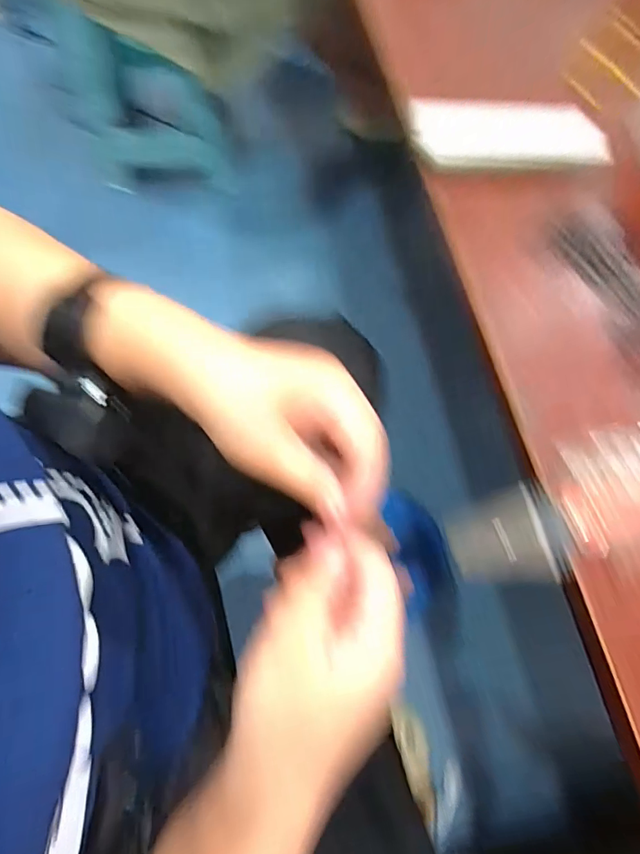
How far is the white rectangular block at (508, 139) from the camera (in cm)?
31.4
